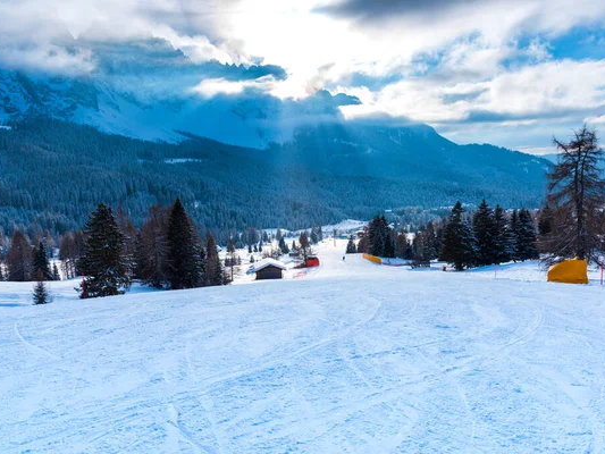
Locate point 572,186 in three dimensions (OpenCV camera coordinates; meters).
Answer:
(16.47, -2.44, 24.10)

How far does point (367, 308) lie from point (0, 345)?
8825 millimetres

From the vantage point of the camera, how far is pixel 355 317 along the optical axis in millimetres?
10419

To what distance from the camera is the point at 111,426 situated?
16.2 ft

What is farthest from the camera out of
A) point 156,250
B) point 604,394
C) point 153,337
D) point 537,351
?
point 156,250

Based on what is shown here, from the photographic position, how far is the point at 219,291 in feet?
52.1

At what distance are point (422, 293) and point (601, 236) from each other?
18.6m

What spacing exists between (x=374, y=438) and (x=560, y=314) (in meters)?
8.46

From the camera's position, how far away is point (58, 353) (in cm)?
787

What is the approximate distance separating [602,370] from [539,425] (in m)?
2.64

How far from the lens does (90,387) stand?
20.2 ft

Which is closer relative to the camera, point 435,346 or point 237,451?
point 237,451

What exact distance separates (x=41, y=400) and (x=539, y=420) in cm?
676

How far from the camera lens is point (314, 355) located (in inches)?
289

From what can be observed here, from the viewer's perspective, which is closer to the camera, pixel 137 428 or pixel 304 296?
pixel 137 428

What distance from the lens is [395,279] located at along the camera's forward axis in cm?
1867

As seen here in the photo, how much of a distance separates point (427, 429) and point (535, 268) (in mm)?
31074

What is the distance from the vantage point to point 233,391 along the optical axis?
5.89m

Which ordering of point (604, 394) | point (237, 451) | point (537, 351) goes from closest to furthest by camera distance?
1. point (237, 451)
2. point (604, 394)
3. point (537, 351)

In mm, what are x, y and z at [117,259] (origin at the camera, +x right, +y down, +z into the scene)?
(-13763, 2423, 29662)

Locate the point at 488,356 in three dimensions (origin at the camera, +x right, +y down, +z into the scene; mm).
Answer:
(3375, 2360, 7178)

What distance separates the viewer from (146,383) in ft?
20.6

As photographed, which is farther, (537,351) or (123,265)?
(123,265)
